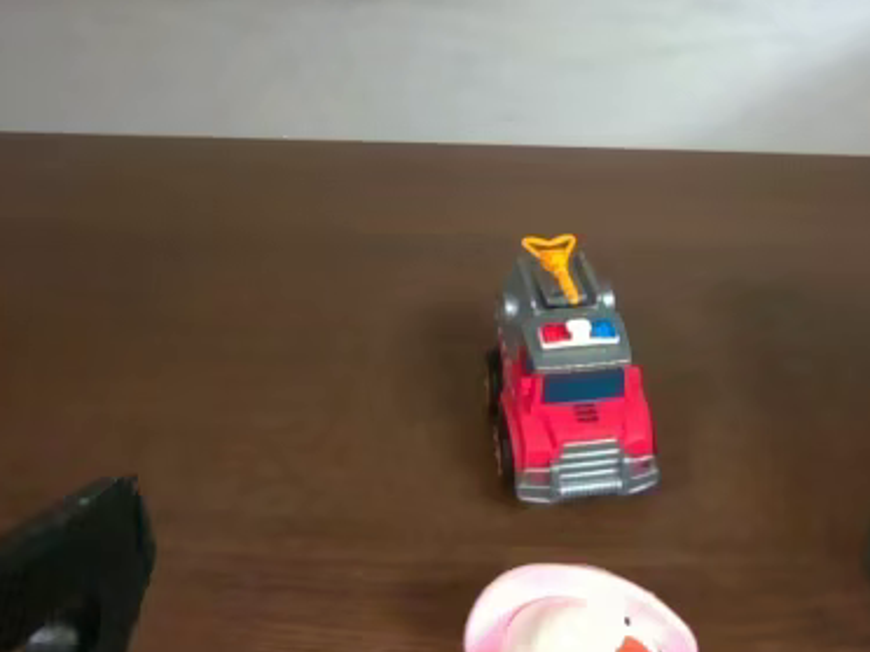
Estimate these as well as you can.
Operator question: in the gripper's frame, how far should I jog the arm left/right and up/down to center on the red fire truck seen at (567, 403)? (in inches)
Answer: right 0.8, then down 4.5
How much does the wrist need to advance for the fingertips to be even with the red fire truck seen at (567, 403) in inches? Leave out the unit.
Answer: 6.7
